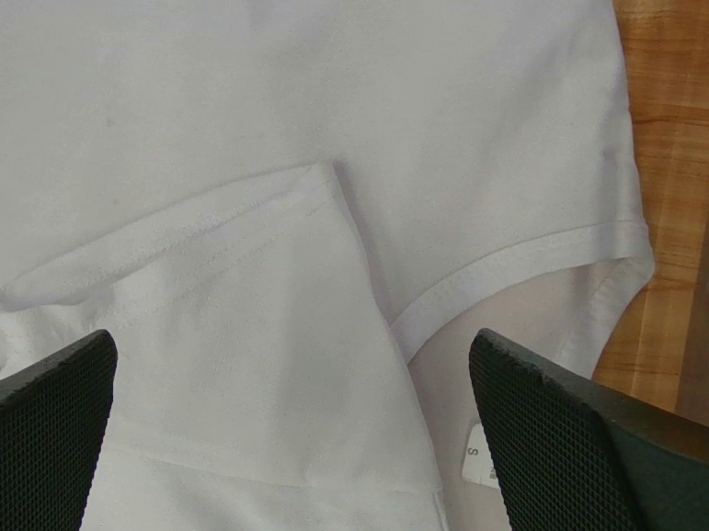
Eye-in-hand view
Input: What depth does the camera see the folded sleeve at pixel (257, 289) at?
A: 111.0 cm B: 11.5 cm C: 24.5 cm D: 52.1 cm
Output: C
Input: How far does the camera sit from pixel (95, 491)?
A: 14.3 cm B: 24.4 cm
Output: B
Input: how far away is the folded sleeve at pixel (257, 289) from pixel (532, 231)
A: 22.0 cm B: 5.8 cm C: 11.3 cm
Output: C
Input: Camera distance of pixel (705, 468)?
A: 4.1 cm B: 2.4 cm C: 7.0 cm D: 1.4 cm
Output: C
